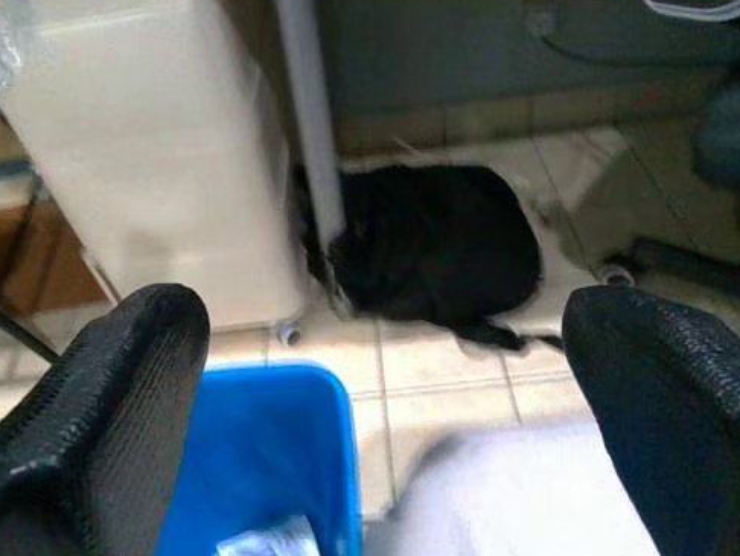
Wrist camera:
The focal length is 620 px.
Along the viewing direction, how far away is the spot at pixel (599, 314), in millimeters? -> 94 millimeters
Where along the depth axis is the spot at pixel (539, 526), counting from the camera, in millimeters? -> 309 millimeters
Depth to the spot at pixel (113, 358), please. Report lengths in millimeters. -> 70 millimeters
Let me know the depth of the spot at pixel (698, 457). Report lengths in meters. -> 0.069 meters
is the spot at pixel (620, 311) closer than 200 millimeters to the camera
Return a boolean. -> true
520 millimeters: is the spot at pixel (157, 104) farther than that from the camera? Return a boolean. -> true
